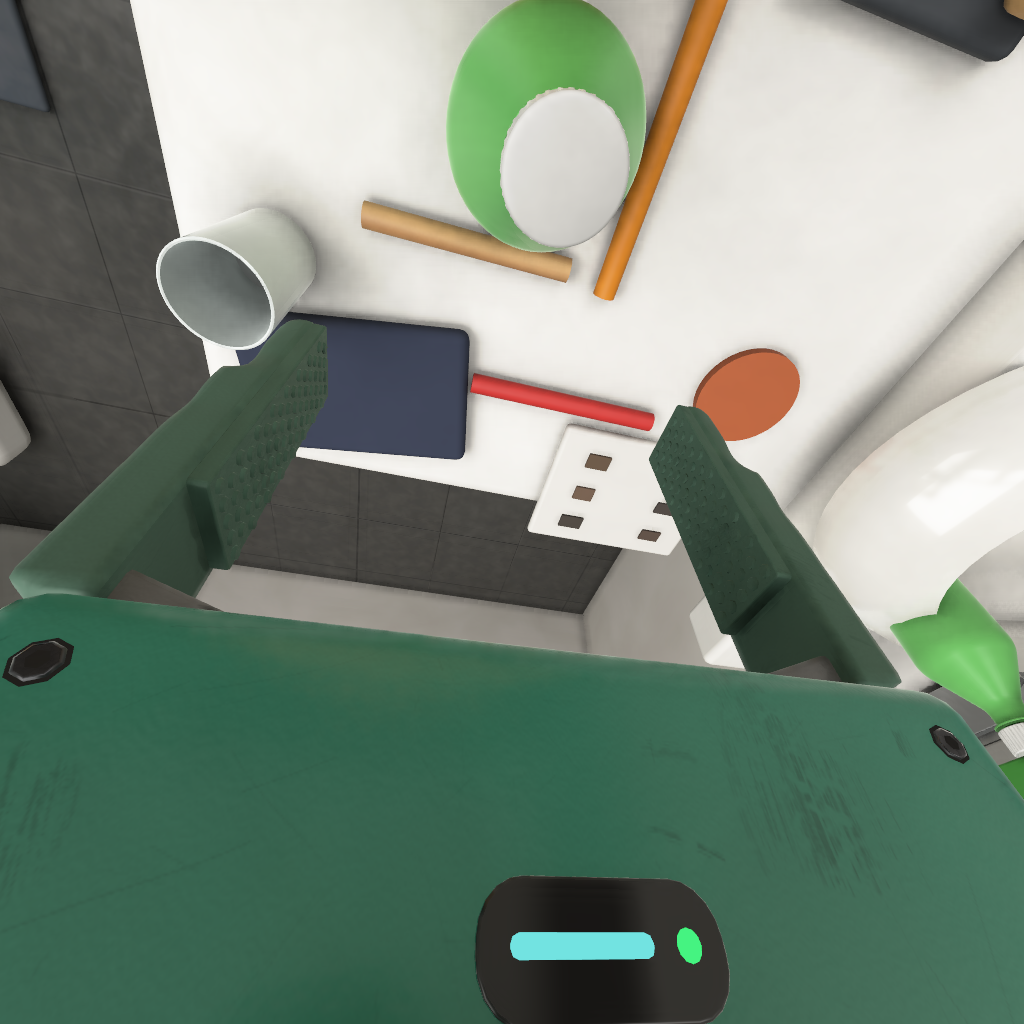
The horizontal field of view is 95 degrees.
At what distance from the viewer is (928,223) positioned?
31.2 cm

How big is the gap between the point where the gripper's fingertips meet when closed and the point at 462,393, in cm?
24.8

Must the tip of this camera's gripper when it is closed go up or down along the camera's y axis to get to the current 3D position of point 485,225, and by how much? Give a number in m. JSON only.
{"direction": "up", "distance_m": 0.081}

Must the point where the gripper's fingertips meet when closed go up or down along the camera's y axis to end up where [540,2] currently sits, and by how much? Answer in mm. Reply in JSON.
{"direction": "up", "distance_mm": 126}

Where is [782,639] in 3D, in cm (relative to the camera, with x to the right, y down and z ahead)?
(5.5, 2.6, 9.3)

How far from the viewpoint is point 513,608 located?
79.87 inches

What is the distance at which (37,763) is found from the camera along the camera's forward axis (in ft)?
0.110

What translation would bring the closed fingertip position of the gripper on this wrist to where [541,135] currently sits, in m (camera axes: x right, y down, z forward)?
(0.009, -0.054, -0.034)

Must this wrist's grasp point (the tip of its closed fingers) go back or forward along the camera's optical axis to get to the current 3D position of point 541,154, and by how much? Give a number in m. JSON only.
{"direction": "back", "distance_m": 0.032}

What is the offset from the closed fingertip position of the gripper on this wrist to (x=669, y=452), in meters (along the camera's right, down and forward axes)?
(0.051, 0.016, 0.002)

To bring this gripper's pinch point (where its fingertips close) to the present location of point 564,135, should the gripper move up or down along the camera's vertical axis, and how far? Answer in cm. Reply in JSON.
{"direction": "up", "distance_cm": 5.4}

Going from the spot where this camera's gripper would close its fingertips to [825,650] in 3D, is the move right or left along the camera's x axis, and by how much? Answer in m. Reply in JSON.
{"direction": "right", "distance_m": 0.058}

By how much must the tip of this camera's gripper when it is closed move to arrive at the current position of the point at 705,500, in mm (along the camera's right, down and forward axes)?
(53, 31, -21)

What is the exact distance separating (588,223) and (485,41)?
0.285ft

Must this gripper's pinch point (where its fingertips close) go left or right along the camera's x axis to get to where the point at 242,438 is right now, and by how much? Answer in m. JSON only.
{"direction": "left", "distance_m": 0.047}

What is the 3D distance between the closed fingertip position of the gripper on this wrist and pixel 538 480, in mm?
323

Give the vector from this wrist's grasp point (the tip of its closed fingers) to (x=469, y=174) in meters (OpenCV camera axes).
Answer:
(-0.013, -0.086, 0.023)

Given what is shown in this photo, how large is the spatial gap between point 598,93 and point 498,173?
0.035 meters

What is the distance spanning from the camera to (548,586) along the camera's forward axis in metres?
1.958
